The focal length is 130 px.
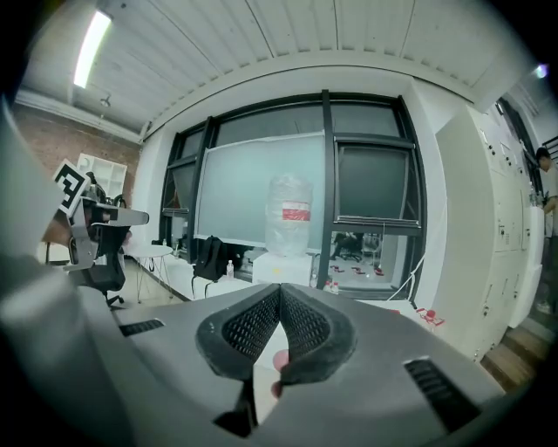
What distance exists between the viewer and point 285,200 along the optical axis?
26.25 inches

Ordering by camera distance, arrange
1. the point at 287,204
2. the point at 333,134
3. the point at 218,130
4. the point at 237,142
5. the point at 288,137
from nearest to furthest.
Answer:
the point at 287,204 → the point at 333,134 → the point at 288,137 → the point at 237,142 → the point at 218,130

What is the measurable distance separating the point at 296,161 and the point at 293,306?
1.381m

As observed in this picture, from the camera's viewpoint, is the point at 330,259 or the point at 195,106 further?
the point at 195,106

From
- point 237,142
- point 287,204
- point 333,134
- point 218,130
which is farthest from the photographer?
point 218,130

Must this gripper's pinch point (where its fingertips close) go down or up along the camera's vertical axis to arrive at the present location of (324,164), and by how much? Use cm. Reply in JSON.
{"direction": "up", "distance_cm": 58.0}

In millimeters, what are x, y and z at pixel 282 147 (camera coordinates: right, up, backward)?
(30, 784, -1350)

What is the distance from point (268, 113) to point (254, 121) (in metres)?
0.218

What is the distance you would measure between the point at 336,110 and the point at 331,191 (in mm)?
1062

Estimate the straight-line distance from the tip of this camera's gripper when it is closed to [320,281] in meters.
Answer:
1.153

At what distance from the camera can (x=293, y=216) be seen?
0.664m

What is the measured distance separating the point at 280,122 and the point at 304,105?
39.5 cm

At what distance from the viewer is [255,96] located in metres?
1.324

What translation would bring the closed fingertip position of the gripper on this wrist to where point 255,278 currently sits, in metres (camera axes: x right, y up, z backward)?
(-0.119, -0.268, -0.559)

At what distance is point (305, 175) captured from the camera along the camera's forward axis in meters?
1.263

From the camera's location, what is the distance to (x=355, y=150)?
3.729 ft

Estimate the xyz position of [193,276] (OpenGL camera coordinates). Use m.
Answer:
(-0.954, -0.643, -1.238)

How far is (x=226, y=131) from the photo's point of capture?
170.2 cm

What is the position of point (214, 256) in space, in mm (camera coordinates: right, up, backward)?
(-695, -410, -1309)

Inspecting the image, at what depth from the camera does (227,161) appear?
1562 mm

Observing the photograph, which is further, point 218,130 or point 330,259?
point 218,130

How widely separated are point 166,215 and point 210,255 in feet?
4.398

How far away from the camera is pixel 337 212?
42.81 inches

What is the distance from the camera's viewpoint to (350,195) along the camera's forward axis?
1151mm

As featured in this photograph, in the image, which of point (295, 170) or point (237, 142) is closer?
point (295, 170)

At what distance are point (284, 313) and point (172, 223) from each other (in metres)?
2.654

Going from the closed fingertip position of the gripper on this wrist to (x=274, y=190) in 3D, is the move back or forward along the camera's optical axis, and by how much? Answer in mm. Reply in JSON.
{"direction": "forward", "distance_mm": 594}
